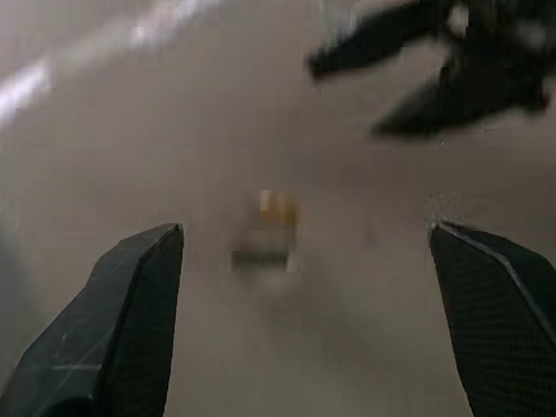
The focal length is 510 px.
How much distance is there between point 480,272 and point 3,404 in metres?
0.071

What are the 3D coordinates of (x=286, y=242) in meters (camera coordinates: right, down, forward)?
(0.004, 0.019, 0.277)

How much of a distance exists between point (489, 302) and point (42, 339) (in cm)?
6.5

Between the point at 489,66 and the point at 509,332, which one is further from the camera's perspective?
the point at 489,66

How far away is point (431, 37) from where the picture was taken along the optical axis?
27.8 cm

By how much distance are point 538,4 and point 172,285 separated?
224mm

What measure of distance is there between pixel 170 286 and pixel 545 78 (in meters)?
0.225

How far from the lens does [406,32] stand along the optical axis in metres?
0.276

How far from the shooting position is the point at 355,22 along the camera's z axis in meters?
0.280

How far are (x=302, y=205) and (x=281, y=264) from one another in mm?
47

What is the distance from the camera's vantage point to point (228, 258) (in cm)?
26.6

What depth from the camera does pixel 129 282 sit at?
0.229 ft

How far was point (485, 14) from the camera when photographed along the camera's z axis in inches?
9.61

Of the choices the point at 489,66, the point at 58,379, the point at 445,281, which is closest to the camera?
the point at 58,379

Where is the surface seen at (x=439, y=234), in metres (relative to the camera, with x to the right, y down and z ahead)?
(0.032, 0.005, 0.102)

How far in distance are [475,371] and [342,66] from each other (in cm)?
22.2

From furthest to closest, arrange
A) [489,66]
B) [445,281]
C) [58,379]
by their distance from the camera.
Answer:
[489,66] > [445,281] > [58,379]

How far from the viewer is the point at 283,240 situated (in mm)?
279

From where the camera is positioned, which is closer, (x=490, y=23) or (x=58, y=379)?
(x=58, y=379)

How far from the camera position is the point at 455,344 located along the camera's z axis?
95 mm

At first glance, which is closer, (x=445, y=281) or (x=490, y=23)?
(x=445, y=281)

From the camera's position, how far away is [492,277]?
0.078 meters

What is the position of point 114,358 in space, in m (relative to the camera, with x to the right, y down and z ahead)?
(-0.020, 0.018, 0.060)
